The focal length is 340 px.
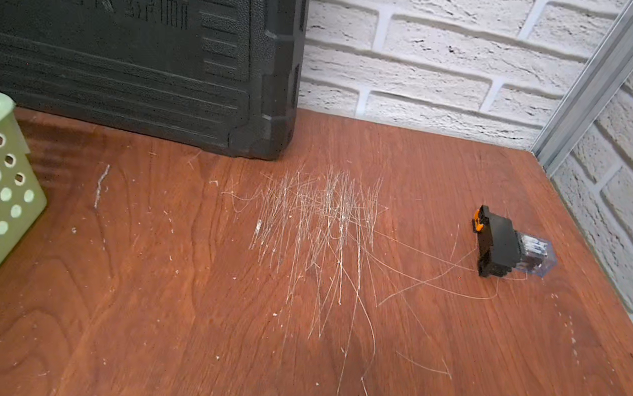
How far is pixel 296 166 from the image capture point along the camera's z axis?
1.200 ft

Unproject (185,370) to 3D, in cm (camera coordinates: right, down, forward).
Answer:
(-8.3, 10.3, 21.1)

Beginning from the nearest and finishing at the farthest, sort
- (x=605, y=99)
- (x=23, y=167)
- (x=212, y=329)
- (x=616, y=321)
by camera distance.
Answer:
(x=212, y=329), (x=23, y=167), (x=616, y=321), (x=605, y=99)

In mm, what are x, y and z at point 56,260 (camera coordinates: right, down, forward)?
(-188, 44, 254)

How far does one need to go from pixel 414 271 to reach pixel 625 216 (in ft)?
1.008

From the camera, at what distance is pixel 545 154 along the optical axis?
518 millimetres

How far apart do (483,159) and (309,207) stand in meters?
0.247

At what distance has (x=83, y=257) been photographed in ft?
0.848

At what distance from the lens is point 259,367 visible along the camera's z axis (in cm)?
21.7

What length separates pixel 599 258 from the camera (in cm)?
40.2

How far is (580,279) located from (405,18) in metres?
0.350

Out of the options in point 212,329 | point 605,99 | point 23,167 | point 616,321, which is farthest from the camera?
point 605,99

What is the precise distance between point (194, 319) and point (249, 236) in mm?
79

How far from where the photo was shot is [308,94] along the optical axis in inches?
20.04

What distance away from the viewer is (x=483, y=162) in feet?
1.383

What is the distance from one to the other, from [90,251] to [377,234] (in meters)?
0.233

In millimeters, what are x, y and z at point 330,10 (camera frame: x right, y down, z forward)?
(19, -221, 453)

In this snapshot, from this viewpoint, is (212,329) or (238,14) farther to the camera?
(238,14)

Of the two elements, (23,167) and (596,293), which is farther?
(596,293)

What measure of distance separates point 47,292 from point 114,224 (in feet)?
0.210

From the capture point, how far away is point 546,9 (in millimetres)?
420

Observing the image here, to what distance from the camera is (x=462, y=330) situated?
25.5cm

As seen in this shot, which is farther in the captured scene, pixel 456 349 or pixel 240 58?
pixel 240 58
